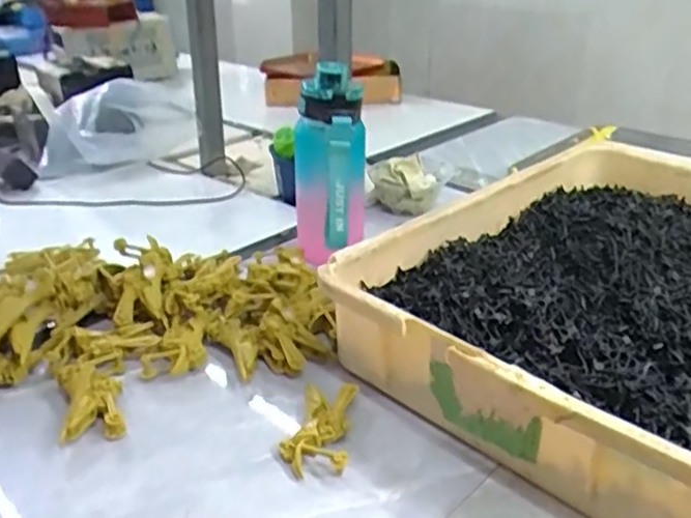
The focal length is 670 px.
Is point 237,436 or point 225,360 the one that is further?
point 225,360

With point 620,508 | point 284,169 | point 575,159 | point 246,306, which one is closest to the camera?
point 620,508

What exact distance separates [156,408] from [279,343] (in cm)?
11.8

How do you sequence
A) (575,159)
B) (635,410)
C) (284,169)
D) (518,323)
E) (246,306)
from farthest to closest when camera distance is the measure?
1. (284,169)
2. (575,159)
3. (246,306)
4. (518,323)
5. (635,410)

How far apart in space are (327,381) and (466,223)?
0.235m

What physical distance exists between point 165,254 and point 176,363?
0.430 ft

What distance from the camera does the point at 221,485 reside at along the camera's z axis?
1.591 feet

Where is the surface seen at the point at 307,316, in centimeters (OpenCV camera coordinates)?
(-3.8, 5.6, 65.4)

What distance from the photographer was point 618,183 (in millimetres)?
843

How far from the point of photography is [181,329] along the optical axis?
62.7 cm

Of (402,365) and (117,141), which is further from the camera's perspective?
(117,141)

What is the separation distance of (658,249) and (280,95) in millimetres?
1012

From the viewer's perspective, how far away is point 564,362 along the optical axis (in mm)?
554

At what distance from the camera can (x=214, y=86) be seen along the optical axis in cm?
104.3

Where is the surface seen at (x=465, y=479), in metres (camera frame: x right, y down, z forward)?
(0.088, 0.160, 0.487)

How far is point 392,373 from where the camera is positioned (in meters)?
0.550

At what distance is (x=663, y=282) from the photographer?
1.999 feet

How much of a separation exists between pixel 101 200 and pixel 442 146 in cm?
57.9

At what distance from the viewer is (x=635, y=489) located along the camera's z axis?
41.8 cm

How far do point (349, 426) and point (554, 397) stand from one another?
17.5 cm

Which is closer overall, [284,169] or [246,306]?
[246,306]

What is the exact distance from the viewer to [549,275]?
2.095 ft

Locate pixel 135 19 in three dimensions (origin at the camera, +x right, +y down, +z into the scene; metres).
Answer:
(-0.530, -0.604, 1.682)
